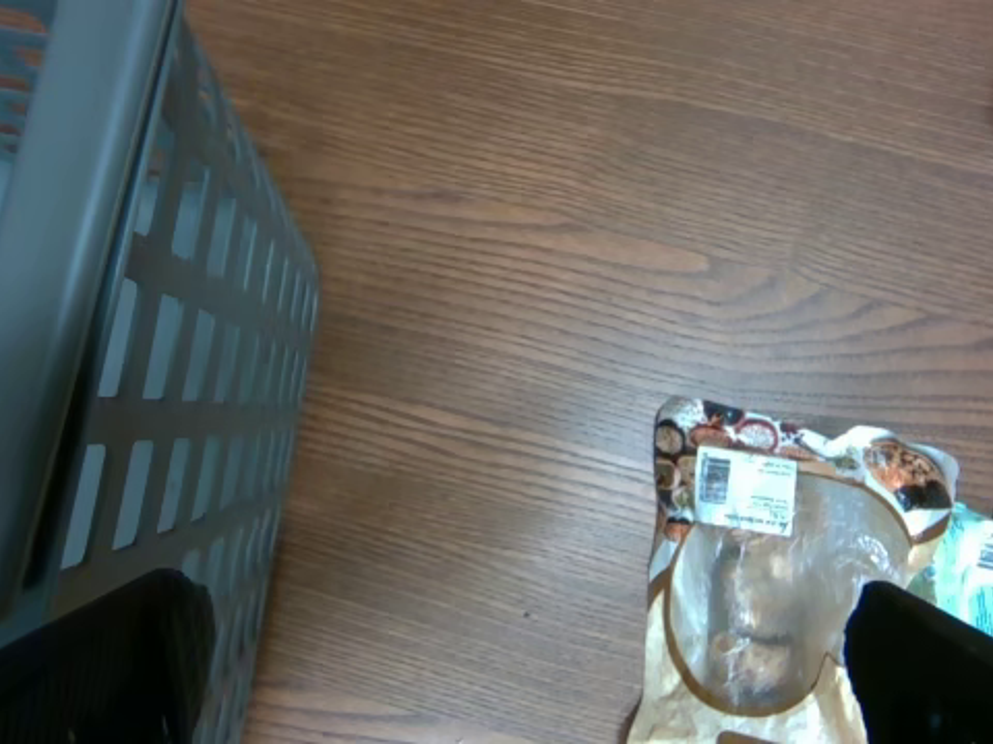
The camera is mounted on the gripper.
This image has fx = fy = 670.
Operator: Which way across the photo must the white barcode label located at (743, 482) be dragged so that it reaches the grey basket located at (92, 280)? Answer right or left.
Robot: Left
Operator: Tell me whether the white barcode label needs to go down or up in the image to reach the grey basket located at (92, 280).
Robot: Up
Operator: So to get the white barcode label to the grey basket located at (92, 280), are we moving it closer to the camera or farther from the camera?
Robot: Closer
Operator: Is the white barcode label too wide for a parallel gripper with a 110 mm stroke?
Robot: No
